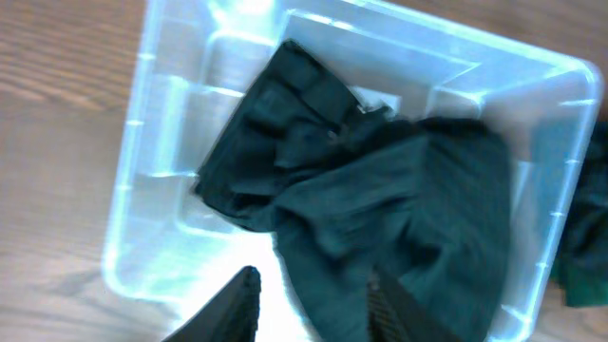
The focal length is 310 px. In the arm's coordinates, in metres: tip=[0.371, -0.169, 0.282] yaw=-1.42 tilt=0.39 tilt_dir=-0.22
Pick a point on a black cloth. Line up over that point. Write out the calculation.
Black cloth: pixel (376, 191)
Spot straight below the gripper: (273, 187)
Offset right in the image ≈ 0.093 m
Offset up in the image ≈ -0.001 m
Image right, in the arm's axes = (cos(yaw), sin(yaw)) = (cos(-1.42), sin(-1.42)) = (0.150, -0.989)
Image up, in the arm's axes = (-sin(yaw), cos(yaw)) = (0.989, 0.150)
Move = offset right × image right + offset up × image up = 0.093 × (0.150, -0.989) + (-0.001) × (0.989, 0.150) = (0.013, -0.092) m
Goal = tip + move = (0.371, -0.169) + (0.013, -0.092) = (0.384, -0.261) m
Distance to move = √(0.013² + (-0.092)²) = 0.093 m
Lined up to begin with (within 0.02 m)? 0.093 ≥ 0.02, so no
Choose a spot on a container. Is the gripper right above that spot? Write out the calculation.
Container: pixel (419, 62)
Spot straight below the gripper: (273, 187)
Offset right in the image ≈ 0.155 m
Offset up in the image ≈ 0.129 m
Image right, in the arm's axes = (cos(yaw), sin(yaw)) = (cos(-1.42), sin(-1.42)) = (0.150, -0.989)
Image up, in the arm's axes = (-sin(yaw), cos(yaw)) = (0.989, 0.150)
Move = offset right × image right + offset up × image up = 0.155 × (0.150, -0.989) + 0.129 × (0.989, 0.150) = (0.151, -0.134) m
Goal = tip + move = (0.371, -0.169) + (0.151, -0.134) = (0.522, -0.303) m
Distance to move = √(0.151² + (-0.134)²) = 0.202 m
Lined up (within 0.02 m)? 0.202 ≥ 0.02, so no
